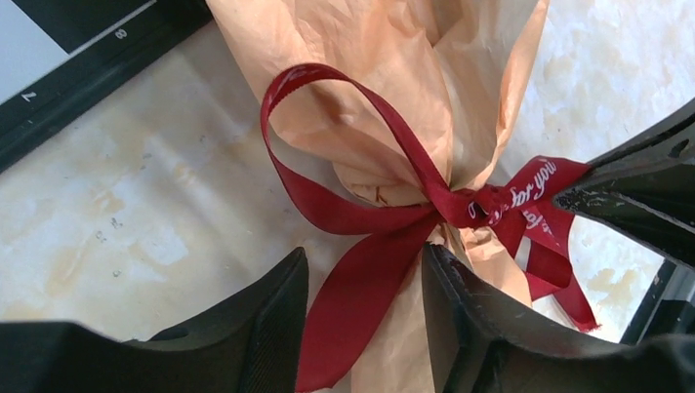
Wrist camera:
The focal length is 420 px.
What's the depth to the spot at 102,23?
Answer:
15cm
Which of the spot at 550,242 and the spot at 31,180 is the camera farther from?
Answer:
The spot at 550,242
What's nearer the camera in this picture, the spot at 137,140 or the spot at 649,359?
Answer:
The spot at 649,359
Distance of the spot at 638,193 from the lens?
Answer:
18cm
Could you estimate how far the spot at 239,200 is from the camera?
Answer:
18cm
Please compute the straight-line distance between the spot at 649,359 and the spot at 550,242.
Answer:
21cm
The spot at 137,140 from the spot at 638,193, distance?
Answer:
22cm
